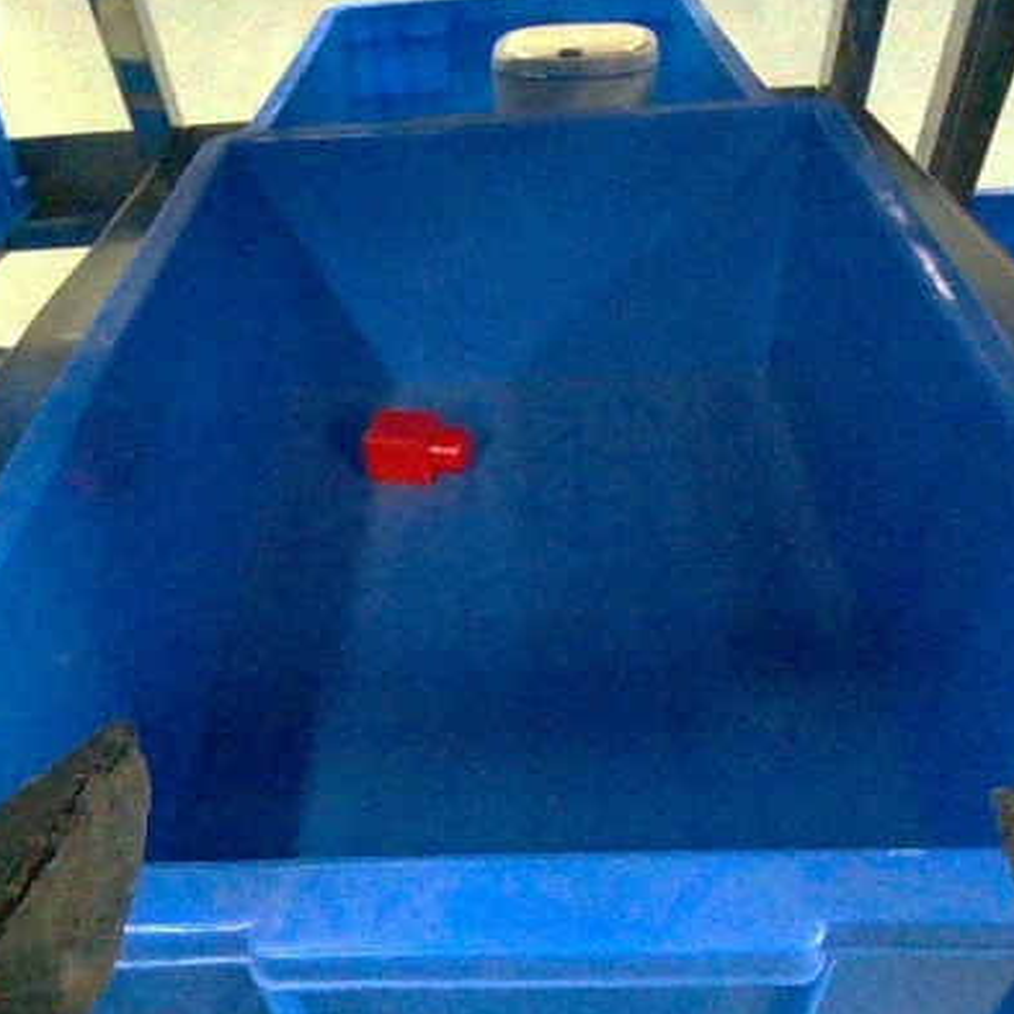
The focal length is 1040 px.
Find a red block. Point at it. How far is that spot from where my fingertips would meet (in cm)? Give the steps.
Where the fingertips would meet: at (568, 762), depth ≈ 10.1 cm
Red block: at (411, 447), depth ≈ 59.6 cm
Ahead = object depth - fingertip depth = 59.6 - 10.1 = 49.5 cm
Right of the fingertips ≈ -4.6 cm
Down from the fingertips ≈ -6.9 cm
Straight-line distance = sqrt(ahead^2 + right^2 + down^2) = sqrt(49.5^2 + (-4.6)^2 + (-6.9)^2) = 50.2 cm
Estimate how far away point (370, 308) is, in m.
0.650
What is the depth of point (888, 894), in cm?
21.6
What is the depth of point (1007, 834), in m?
0.101
